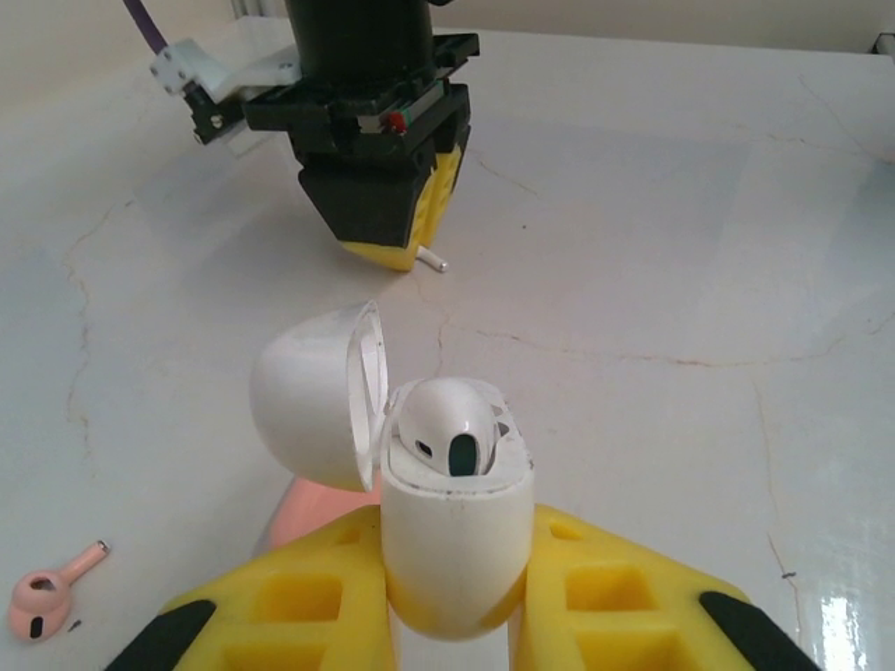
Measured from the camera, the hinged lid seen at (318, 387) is 2.5 in away.
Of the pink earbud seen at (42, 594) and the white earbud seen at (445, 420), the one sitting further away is the pink earbud.
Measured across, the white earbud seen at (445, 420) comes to 0.5 in.
